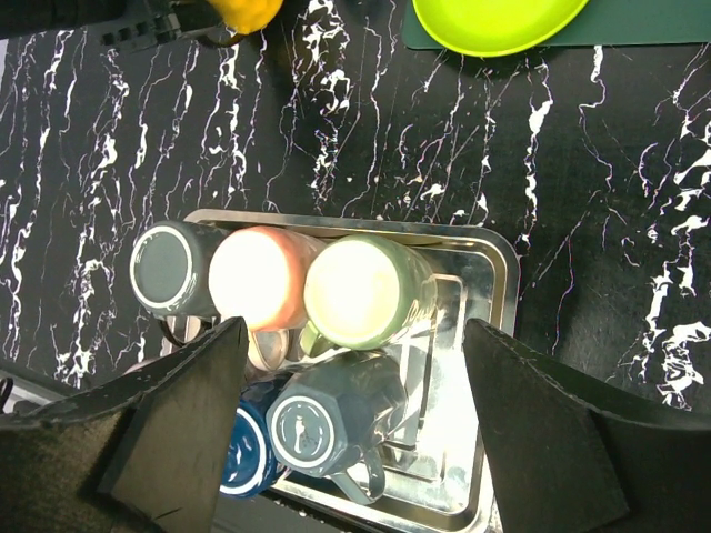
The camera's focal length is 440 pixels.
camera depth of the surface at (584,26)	33.8 centimeters
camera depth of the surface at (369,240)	30.3 centimeters
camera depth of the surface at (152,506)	8.1 centimeters
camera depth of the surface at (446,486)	36.0 centimeters
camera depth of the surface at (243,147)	45.2 centimeters
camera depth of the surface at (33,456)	5.3 centimeters
